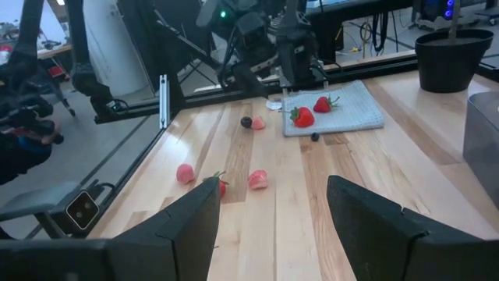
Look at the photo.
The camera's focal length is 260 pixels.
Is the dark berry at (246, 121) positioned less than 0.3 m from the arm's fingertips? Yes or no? no
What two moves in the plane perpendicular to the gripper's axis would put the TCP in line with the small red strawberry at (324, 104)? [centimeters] right by 14.0 cm and down by 5.6 cm
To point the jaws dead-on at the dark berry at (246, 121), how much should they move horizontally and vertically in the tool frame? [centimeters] left by 1.8 cm and down by 9.5 cm
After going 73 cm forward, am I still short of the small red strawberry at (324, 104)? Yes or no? no
